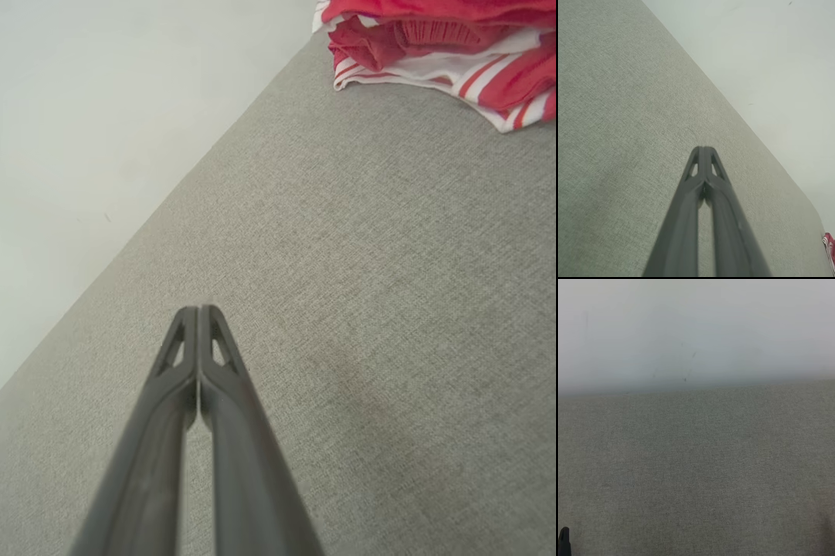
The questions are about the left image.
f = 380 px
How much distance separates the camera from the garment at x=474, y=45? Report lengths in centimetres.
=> ~20.7 cm.
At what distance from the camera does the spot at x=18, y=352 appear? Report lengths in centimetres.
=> ~68.2 cm.
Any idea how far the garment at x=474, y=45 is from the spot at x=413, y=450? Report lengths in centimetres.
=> ~19.6 cm.
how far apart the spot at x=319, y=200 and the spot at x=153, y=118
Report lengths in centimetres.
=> ~43.9 cm.
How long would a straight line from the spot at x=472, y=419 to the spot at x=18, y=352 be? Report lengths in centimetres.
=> ~80.2 cm.
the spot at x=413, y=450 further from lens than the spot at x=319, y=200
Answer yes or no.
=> No.
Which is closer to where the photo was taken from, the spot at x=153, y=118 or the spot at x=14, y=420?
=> The spot at x=14, y=420.
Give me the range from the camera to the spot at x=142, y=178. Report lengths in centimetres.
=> ~60.2 cm.
